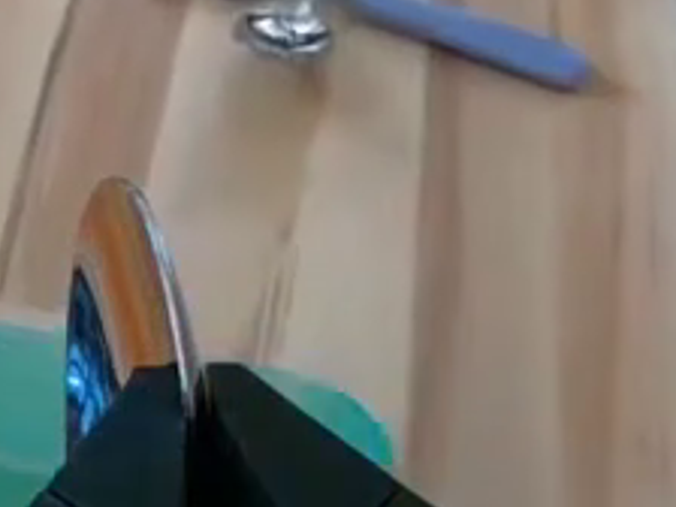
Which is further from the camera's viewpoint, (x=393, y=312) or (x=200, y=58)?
(x=200, y=58)

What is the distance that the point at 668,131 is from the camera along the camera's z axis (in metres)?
0.37

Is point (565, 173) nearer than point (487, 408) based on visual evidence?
No

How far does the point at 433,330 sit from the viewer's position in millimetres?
308

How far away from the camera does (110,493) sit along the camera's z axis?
0.234ft

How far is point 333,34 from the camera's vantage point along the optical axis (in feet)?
1.20

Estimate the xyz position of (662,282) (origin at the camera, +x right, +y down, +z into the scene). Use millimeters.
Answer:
(97, 9, 335)

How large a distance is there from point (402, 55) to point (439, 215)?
69 mm

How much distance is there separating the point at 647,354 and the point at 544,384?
0.04m

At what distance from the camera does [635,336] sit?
0.32 meters

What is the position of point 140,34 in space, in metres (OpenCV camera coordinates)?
(-0.072, -0.080, 0.349)

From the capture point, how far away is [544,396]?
30.4 centimetres

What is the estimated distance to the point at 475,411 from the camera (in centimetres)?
29.6

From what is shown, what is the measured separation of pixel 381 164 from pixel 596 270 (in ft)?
0.24

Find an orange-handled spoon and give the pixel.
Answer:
(122, 312)

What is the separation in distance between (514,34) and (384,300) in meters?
0.12

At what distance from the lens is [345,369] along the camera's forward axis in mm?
294

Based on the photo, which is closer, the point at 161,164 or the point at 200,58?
the point at 161,164
